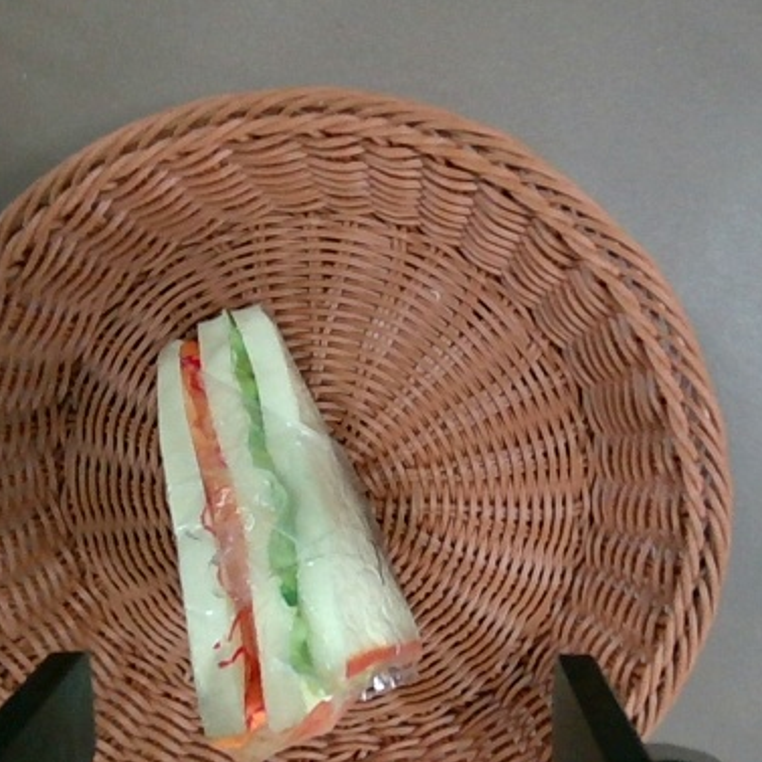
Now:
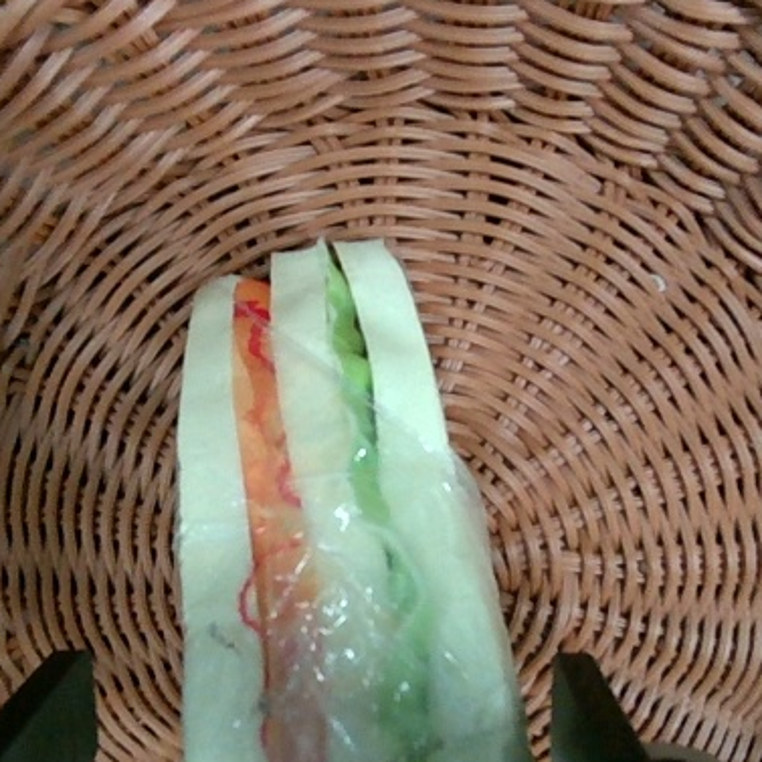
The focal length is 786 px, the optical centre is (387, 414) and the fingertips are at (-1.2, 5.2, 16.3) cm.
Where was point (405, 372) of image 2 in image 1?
[276, 385]
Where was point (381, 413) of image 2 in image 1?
[264, 410]
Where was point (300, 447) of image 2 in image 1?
[223, 435]
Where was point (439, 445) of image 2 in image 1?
[296, 422]
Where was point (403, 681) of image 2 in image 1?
[282, 542]
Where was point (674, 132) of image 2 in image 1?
[420, 207]
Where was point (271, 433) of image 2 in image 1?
[208, 430]
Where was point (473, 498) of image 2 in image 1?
[316, 447]
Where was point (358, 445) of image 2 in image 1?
[252, 429]
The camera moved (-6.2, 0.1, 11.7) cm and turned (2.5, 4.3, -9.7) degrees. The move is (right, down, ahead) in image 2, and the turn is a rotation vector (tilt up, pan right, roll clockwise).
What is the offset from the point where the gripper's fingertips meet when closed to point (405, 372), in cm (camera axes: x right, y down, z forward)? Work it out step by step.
In image 1: (276, 385)
Lens distortion: small
With the camera's turn undone = (276, 385) rotated by (-2.5, -4.3, 9.7) degrees = (219, 395)
Disparity in x = 219 − 405 = -186 px
Pixels from centre = 219 − 387 = -168 px
Depth = (focal length × move right − pixels from centre × move ahead) / disparity = (786 × (-6.2) − (-168) × 11.7) / (-186) = (-4873.2 − (-1965.6)) / (-186) = -2907.6 / (-186) = 15.6 cm
Right of the camera = (x − centre x) × depth / focal length = (405 − 387) × 15.6 / 786 = 0.4 cm
Down from the camera = (y − centre y) × depth / focal length = (372 − 414) × 15.6 / 786 = -0.8 cm
Offset = (right, down, depth) − fingertips = (0.4, -0.8, 15.6) − (-1.2, 5.2, 16.3) = (1.6, -6.0, -0.7) cm
Would the fingertips close on that exact spot? no
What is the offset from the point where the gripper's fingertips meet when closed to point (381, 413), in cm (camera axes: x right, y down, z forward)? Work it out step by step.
In image 1: (264, 410)
Lens distortion: small
With the camera's turn undone = (264, 410) rotated by (-2.5, -4.3, 9.7) degrees = (203, 418)
Disparity in x = 203 − 381 = -178 px
Pixels from centre = 203 − 387 = -184 px
Depth = (focal length × move right − pixels from centre × move ahead) / disparity = (786 × (-6.2) − (-184) × 11.7) / (-178) = (-4873.2 − (-2152.8)) / (-178) = -2720.4 / (-178) = 15.3 cm
Right of the camera = (x − centre x) × depth / focal length = (381 − 387) × 15.3 / 786 = -0.1 cm
Down from the camera = (y − centre y) × depth / focal length = (413 − 414) × 15.3 / 786 = 0.0 cm
Offset = (right, down, depth) − fingertips = (-0.1, 0.0, 15.3) − (-1.2, 5.2, 16.3) = (1.1, -5.2, -1.0) cm
Would the fingertips close on that exact spot? no
